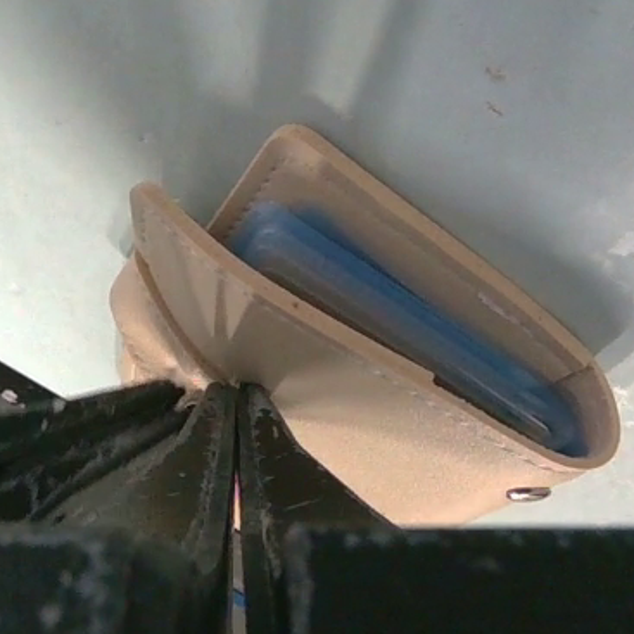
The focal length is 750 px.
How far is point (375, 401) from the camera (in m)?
0.121
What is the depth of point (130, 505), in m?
0.086
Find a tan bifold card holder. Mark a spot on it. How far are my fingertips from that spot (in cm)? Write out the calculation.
Where the fingertips would meet: pixel (238, 398), depth ≈ 14.9 cm
Tan bifold card holder: pixel (420, 451), depth ≈ 12.5 cm
Ahead = object depth - fingertip depth = 12.5 - 14.9 = -2.4 cm
Right of the fingertips ≈ 3.1 cm
Down from the fingertips ≈ 0.6 cm
Distance = √(ahead² + right² + down²) = √((-2.4)² + 3.1² + 0.6²) = 4.0 cm
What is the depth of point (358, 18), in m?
0.090
